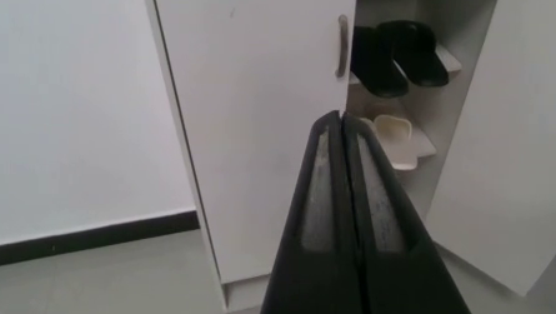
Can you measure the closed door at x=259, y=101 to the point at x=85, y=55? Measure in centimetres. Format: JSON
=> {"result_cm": 41.0}
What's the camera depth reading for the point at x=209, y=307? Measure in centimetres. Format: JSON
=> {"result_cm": 104.0}
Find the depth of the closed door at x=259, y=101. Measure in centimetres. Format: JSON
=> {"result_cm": 59.7}
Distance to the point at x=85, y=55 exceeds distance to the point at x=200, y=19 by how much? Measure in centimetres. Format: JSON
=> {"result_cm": 30.5}
